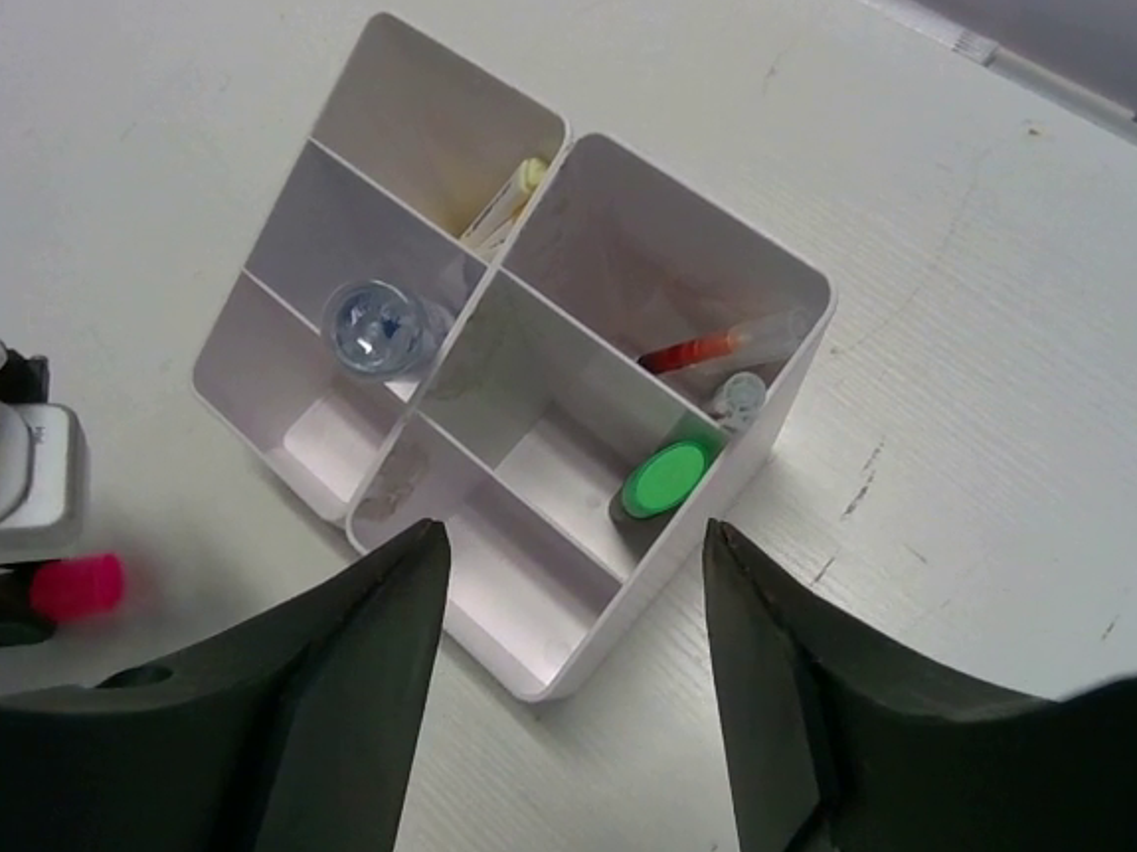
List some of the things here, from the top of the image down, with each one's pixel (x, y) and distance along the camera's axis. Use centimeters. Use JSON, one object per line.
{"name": "white compartment organizer", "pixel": [560, 261], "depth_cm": 27.1}
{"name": "small clear vial", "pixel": [374, 329], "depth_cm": 23.5}
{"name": "red syringe", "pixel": [774, 339], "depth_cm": 23.5}
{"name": "small clear vial", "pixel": [740, 398], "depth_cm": 20.8}

